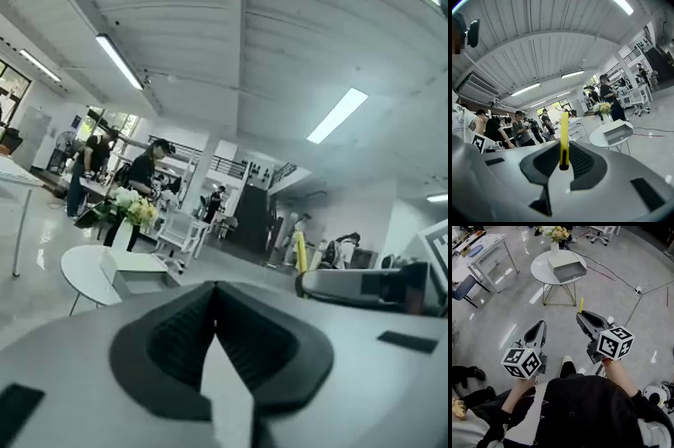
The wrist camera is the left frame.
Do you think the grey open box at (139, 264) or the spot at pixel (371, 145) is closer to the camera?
the grey open box at (139, 264)

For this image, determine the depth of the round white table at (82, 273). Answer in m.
around 0.570 m

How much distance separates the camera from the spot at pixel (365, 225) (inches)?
around 133.6 in

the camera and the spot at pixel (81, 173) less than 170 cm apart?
no

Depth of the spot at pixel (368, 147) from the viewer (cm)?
around 255.1 cm

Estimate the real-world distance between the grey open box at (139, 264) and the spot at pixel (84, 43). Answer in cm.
around 380.0 cm

